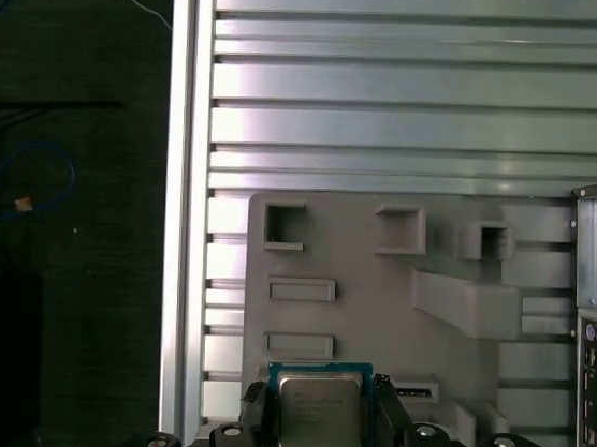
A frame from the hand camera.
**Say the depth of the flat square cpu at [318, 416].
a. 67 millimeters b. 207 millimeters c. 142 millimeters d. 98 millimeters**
c

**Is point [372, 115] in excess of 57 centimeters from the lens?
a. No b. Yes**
a

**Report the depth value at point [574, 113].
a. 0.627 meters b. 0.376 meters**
b

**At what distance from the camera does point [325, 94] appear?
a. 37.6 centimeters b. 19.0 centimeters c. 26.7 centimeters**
a

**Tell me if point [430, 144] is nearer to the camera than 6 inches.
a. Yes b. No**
b

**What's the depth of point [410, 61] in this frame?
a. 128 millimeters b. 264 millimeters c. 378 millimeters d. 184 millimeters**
c

